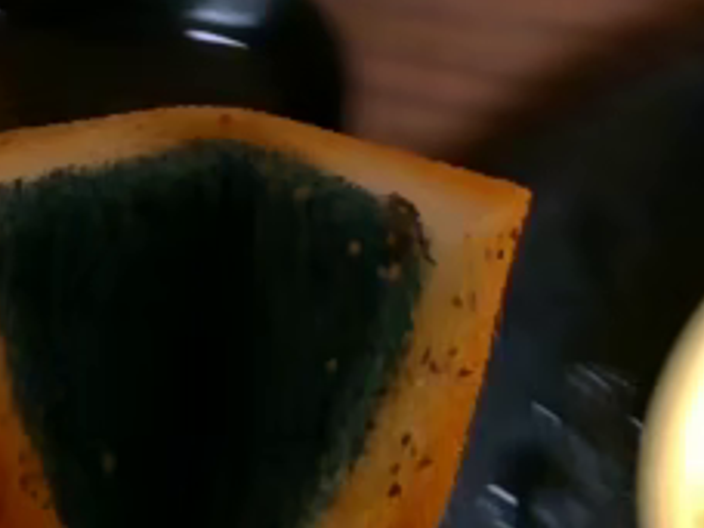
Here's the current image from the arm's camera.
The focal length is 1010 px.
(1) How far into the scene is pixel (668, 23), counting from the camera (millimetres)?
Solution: 286 millimetres
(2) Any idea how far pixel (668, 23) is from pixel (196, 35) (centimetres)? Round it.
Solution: 13 centimetres
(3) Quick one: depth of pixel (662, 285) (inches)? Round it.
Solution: 11 inches
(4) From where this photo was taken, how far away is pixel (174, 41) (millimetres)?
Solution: 242 millimetres
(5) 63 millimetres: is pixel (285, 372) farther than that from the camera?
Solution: yes
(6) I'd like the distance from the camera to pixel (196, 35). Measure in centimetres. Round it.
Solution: 24 centimetres
